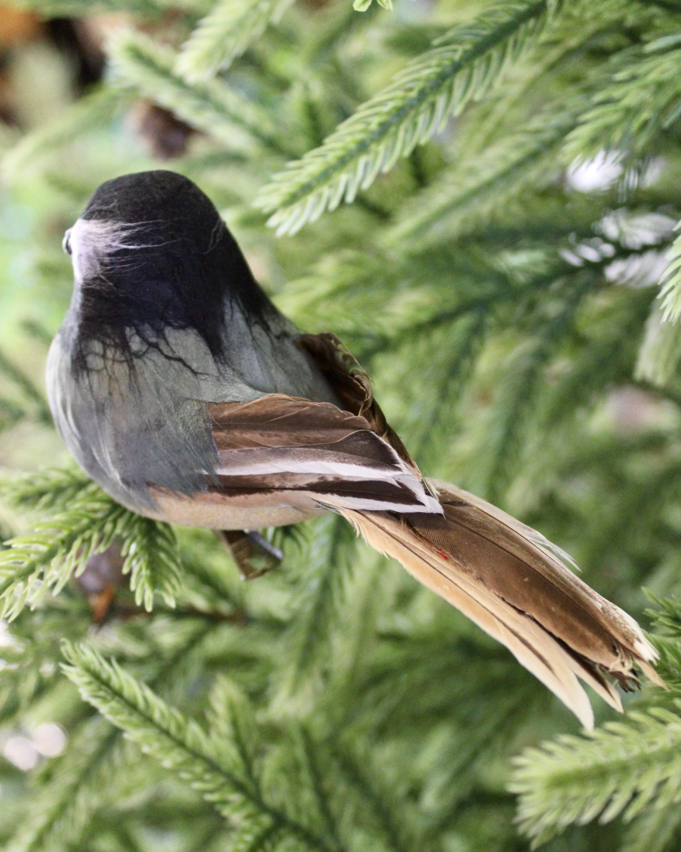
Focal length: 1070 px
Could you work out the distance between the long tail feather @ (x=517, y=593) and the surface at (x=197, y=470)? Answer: Approximately 3.0 in
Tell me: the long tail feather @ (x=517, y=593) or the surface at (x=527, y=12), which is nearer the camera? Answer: The long tail feather @ (x=517, y=593)
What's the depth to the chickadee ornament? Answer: Approximately 9.0 in
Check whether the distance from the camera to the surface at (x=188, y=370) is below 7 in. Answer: No
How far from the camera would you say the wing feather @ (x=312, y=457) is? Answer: Approximately 9.0 in
